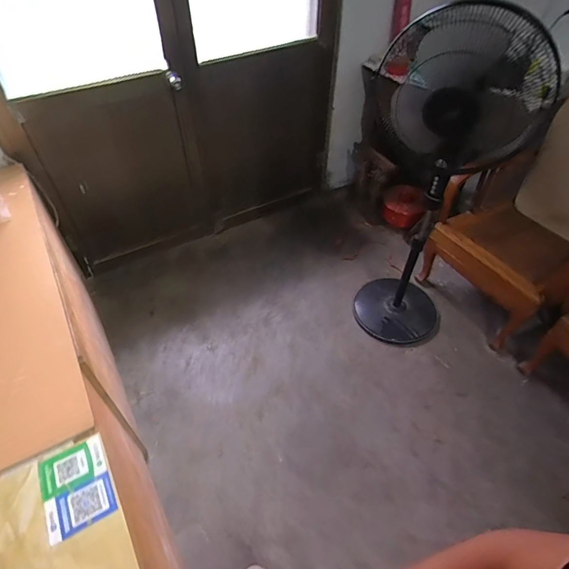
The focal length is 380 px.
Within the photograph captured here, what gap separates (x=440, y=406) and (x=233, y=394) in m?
0.846

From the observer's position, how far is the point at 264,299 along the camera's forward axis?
1876mm

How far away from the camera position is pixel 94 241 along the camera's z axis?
1.937 m

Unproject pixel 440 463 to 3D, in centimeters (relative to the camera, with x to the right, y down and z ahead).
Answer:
(55.8, 64.9, 134.3)

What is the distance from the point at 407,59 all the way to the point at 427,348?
1.133 m

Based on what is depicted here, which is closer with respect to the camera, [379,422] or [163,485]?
[163,485]

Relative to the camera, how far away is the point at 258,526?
1235 mm

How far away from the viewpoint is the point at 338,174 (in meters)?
2.507

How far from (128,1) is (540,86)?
1442 millimetres

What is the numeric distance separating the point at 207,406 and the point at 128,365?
428mm

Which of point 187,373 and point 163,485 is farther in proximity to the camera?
point 187,373

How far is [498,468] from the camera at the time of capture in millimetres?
1434

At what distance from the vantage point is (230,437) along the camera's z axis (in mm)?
1418

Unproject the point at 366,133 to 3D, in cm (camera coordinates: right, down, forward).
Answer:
(45.2, -83.6, 220.5)

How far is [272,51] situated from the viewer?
83.36 inches

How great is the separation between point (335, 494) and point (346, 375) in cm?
50.6

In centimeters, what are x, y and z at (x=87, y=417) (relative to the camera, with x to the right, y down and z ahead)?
(-42.4, 28.8, 78.5)

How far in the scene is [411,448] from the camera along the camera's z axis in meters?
1.379

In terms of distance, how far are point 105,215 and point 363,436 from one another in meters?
1.594

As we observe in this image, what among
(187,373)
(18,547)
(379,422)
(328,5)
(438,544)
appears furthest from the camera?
(328,5)

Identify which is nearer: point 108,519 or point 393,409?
point 108,519

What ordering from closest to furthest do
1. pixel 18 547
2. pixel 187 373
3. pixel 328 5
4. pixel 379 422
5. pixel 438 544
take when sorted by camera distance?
pixel 18 547 → pixel 438 544 → pixel 379 422 → pixel 187 373 → pixel 328 5

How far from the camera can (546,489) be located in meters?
1.362
